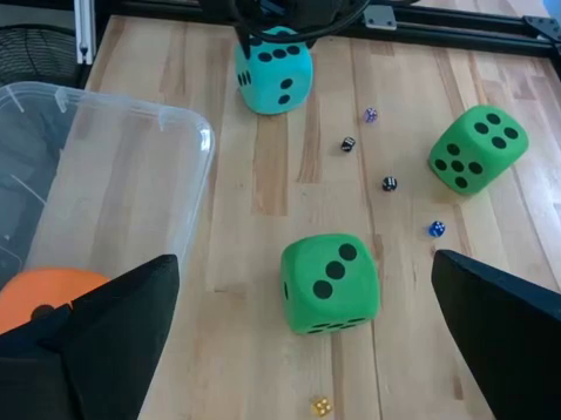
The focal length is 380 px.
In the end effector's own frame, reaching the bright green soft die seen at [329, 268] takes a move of 3.4 centimetres to the right, 11.3 centimetres down and 20.4 centimetres forward.
